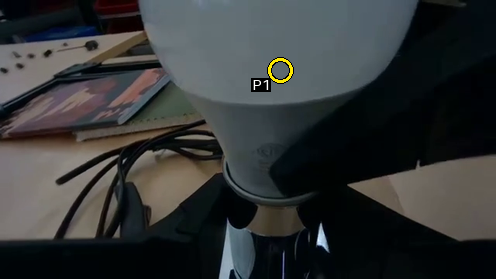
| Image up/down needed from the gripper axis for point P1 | up |
